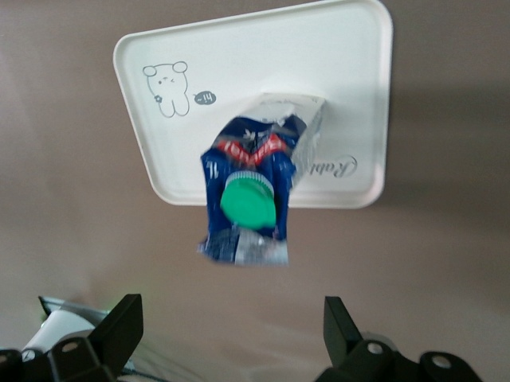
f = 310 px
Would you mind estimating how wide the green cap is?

Approximately 1.3 in

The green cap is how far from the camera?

Approximately 7.2 in

